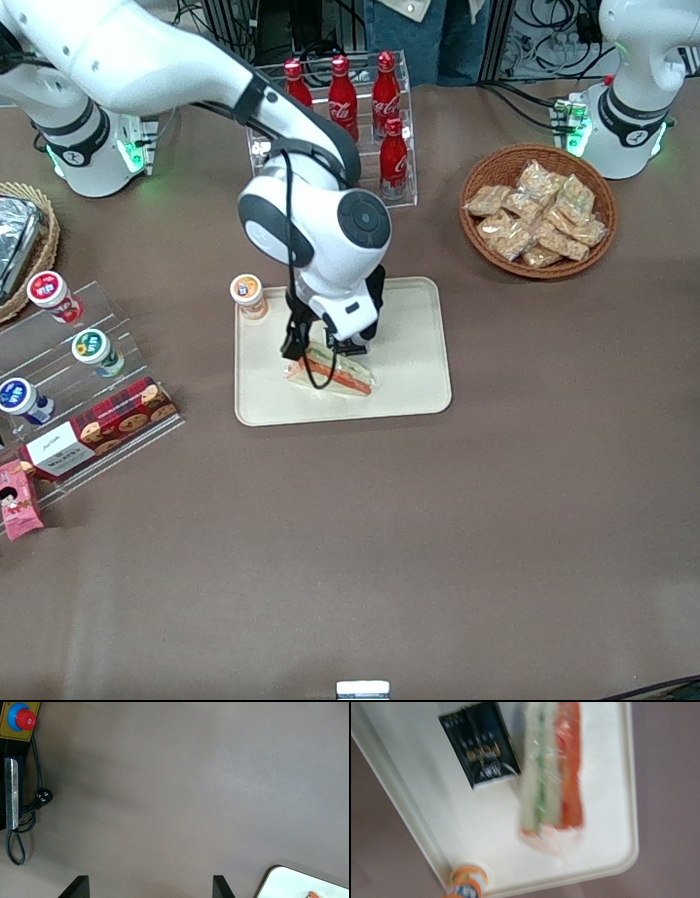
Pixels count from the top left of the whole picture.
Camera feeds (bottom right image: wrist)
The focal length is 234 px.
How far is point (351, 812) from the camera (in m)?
0.275
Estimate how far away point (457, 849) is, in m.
0.303
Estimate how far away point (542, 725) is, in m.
0.202
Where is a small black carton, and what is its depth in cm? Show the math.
Position in the image: (479, 741)
Edges: (456, 754), (508, 734)
Apparent size = sqrt((508 - 456)^2 + (754 - 734)^2) = 56 px
Real size: about 5.4 cm
Depth = focal length * real size / apparent size = 234 * 5.4 / 56 = 22.6 cm
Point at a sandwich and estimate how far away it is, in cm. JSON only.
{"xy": [551, 763], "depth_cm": 19.9}
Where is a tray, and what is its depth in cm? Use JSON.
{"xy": [605, 843], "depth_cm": 30.7}
